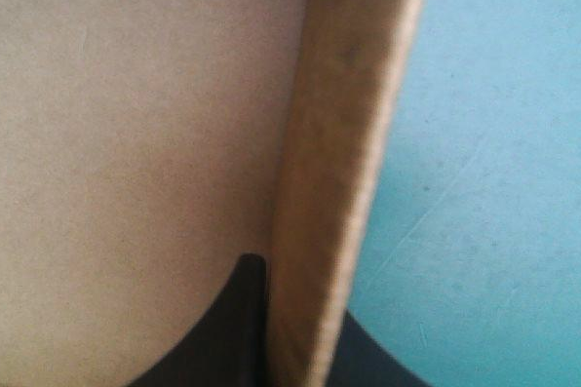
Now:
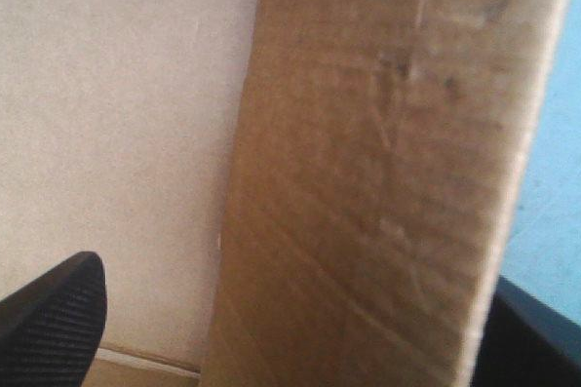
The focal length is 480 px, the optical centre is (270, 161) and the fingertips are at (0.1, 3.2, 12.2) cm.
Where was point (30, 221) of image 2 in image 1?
out of view
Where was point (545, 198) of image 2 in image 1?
[449, 177]
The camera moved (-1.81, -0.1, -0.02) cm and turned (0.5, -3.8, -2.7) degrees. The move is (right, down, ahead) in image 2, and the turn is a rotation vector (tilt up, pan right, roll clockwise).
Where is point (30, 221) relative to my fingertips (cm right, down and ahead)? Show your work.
Match in image 1: out of view, so can't triangulate
Depth ≈ 19.3 cm
Right of the camera ≈ -9.5 cm
Down from the camera ≈ 2.4 cm
Offset = (right, down, depth) - fingertips = (-9.5, 2.4, 19.3) - (0.1, 3.2, 12.2) = (-9.6, -0.8, 7.1) cm
Between the fingers? no
